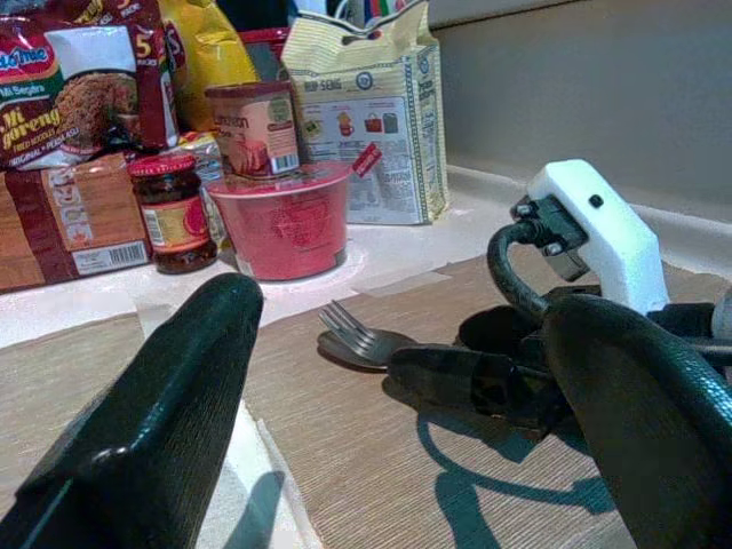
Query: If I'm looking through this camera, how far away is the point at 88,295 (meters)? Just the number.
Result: 0.424
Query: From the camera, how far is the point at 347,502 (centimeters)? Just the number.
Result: 19.4
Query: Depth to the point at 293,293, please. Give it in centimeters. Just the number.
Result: 38.9
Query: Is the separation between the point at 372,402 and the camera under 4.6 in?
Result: No.
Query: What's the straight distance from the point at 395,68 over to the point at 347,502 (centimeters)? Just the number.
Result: 36.9
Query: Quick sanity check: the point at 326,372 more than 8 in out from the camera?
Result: Yes.
